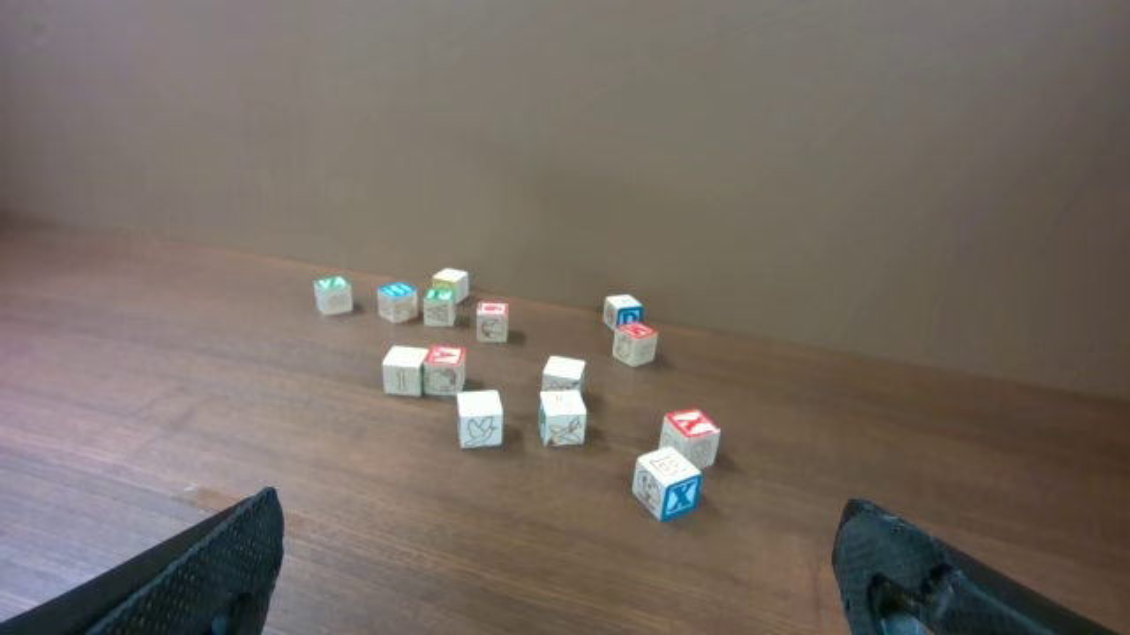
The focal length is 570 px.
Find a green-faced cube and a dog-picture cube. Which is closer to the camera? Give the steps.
Green-faced cube: pixel (331, 288), depth: about 58.3 cm
Dog-picture cube: pixel (693, 434), depth: about 39.2 cm
Depths: 39.2 < 58.3
Closer to the camera: dog-picture cube
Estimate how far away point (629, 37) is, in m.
0.535
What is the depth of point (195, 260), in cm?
70.9
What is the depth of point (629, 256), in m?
0.619
